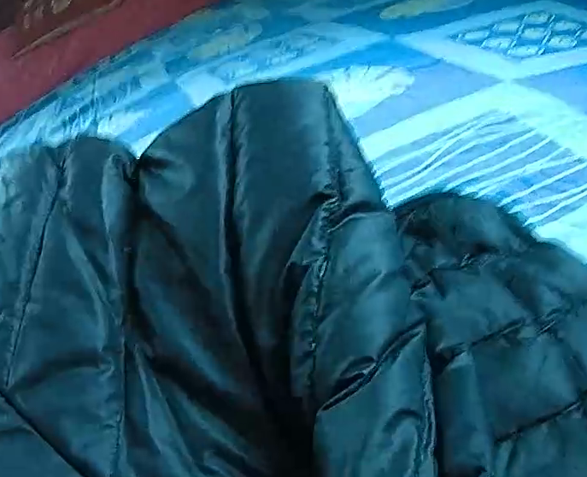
How far away does pixel column 434, row 125 sit from the point where this was shot (centimetres)? approximately 39.7 cm
Can the camera see the black quilted puffer jacket right now? Answer yes or no. yes
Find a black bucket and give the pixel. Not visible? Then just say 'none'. none
Pixel column 217, row 77 — depth (centimetres)? approximately 68.1 cm
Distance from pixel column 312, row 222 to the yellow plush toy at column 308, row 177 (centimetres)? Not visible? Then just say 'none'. none
